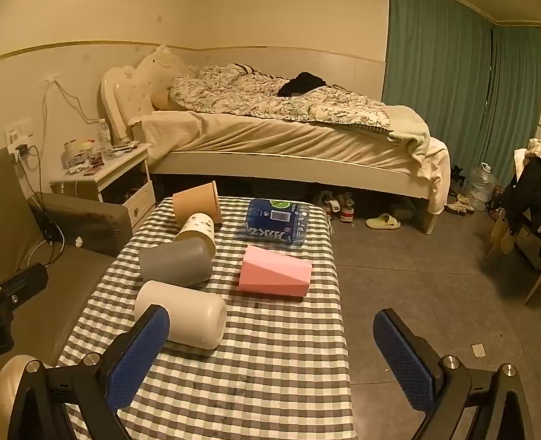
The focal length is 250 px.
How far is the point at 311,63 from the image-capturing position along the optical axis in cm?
221.7

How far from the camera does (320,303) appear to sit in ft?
1.123

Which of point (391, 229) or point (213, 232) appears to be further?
point (391, 229)

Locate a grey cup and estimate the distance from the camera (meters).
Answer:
[177, 263], 0.323 meters

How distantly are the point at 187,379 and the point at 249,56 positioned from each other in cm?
281.2

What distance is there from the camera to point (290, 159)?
1275 millimetres

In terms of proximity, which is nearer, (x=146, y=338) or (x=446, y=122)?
(x=146, y=338)

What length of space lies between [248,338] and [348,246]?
1086mm

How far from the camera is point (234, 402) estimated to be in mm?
215

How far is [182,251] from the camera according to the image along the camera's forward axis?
333 mm

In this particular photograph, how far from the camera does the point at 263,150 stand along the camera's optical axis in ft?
4.212

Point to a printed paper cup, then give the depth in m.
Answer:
[197,229], 0.370 m

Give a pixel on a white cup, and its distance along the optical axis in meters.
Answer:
[185,316], 0.246 meters

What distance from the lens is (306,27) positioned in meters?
1.988

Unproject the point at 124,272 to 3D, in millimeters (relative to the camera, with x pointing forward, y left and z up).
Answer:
(368, 257, -87)

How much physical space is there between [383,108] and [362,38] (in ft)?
4.256

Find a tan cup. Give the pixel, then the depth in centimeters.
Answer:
[197,205], 44.4 centimeters

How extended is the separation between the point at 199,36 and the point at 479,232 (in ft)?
11.074

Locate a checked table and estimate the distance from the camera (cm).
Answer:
[273,388], 23.3 cm

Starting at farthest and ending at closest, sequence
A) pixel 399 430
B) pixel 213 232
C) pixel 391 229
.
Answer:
pixel 391 229
pixel 399 430
pixel 213 232

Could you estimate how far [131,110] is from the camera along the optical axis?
1284 mm

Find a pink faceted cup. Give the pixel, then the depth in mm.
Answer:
(275, 272), 325 mm

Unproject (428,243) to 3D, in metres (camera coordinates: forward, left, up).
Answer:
(1.337, -1.012, -0.132)
